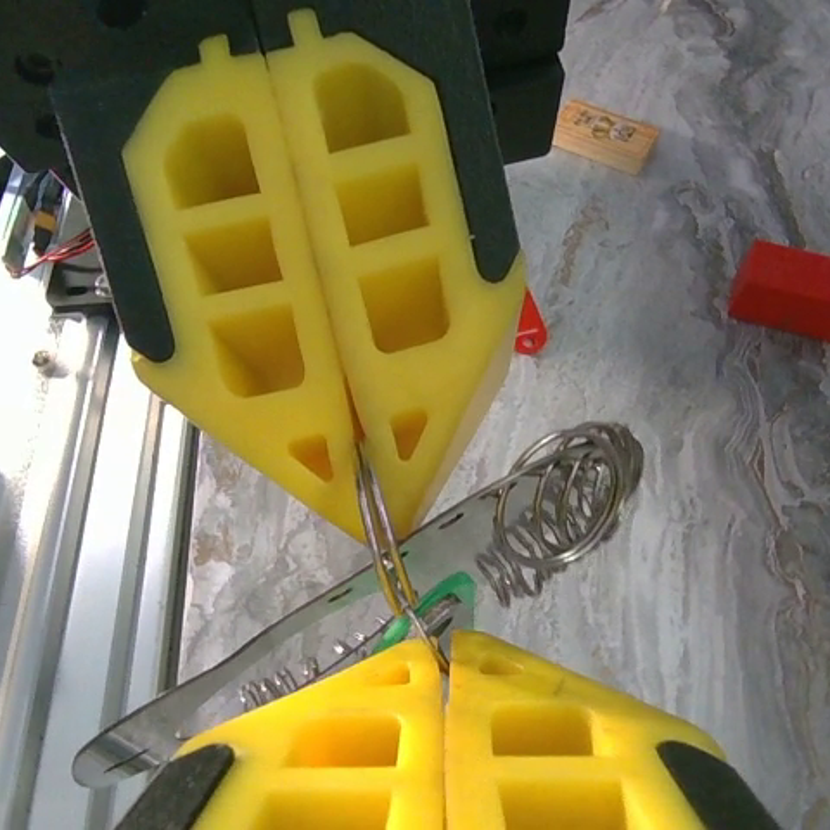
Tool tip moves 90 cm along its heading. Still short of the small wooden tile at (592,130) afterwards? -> no
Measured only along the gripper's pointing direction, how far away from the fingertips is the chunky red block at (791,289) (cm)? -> 24.8 cm
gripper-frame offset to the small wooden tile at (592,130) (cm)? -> right 9.3 cm, up 5.5 cm, forward 36.8 cm
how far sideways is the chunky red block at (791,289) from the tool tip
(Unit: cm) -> right 17.0 cm
